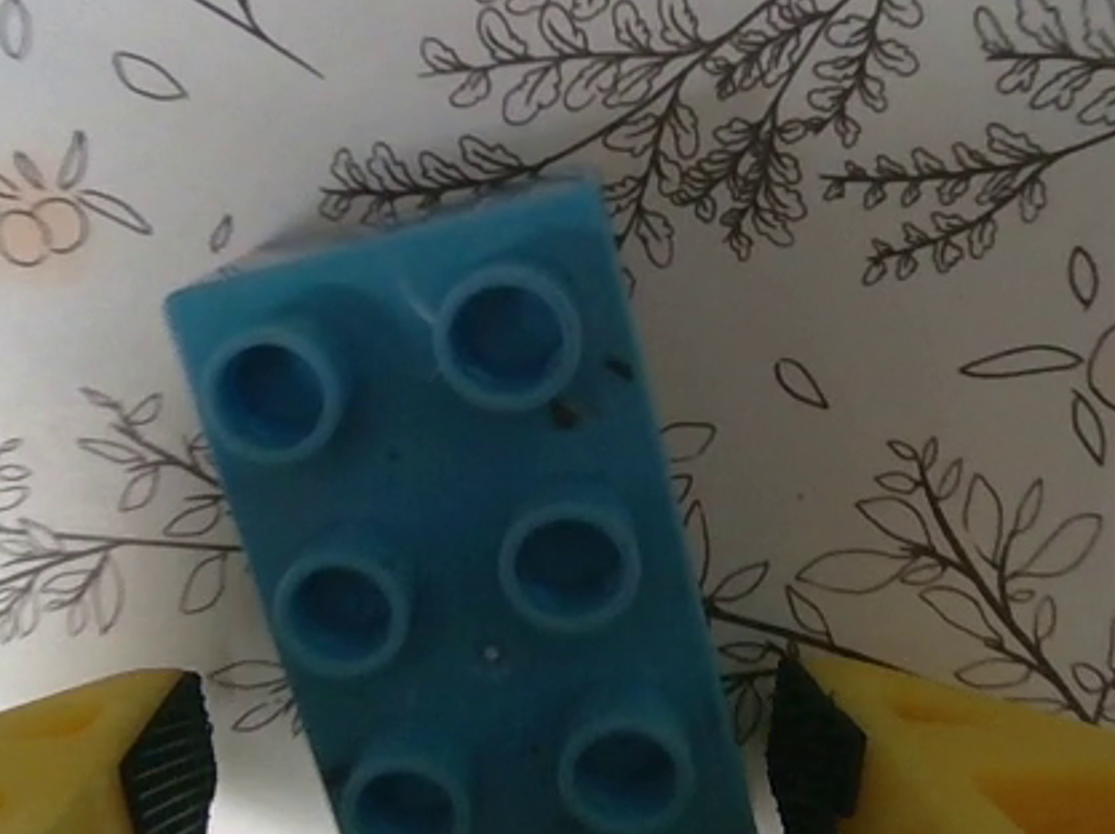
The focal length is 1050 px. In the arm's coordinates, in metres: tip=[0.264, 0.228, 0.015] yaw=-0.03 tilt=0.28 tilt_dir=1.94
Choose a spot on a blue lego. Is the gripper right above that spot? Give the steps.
Blue lego: at (458, 557)
Where the gripper would land: (491, 712)
Offset right in the picture ≈ -0.001 m
Offset up in the picture ≈ 0.021 m
Picture right, in the arm's axes = (cos(yaw), sin(yaw)) = (cos(-0.03), sin(-0.03)) = (1.000, -0.030)
Picture up, in the arm's axes = (-sin(yaw), cos(yaw)) = (0.030, 1.000)
Move = offset right * picture right + offset up * picture up = -0.001 * (1.000, -0.030) + 0.021 * (0.030, 1.000) = (0.000, 0.021) m
Target = tip + move = (0.264, 0.228) + (0.000, 0.021) = (0.264, 0.249) m
Distance to move = sqrt(0.000^2 + 0.021^2) = 0.021 m
Lined up (within 0.02 m)? 0.021 >= 0.02, so no
